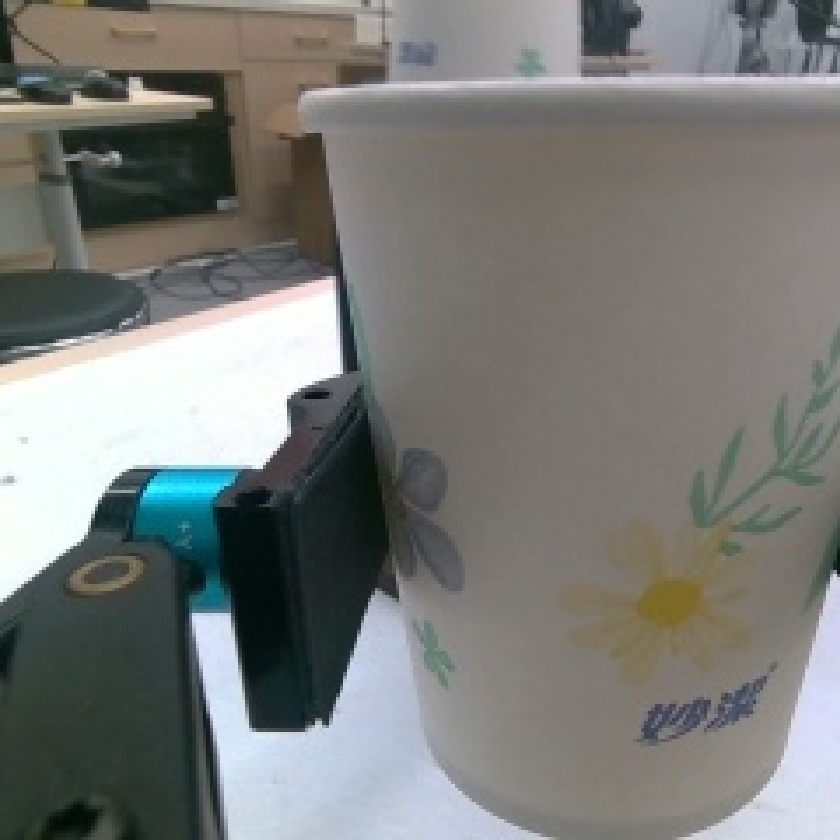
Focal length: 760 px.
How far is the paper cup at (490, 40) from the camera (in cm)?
20.8
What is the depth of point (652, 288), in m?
0.06
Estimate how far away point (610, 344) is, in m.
0.07
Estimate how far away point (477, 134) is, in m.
0.06
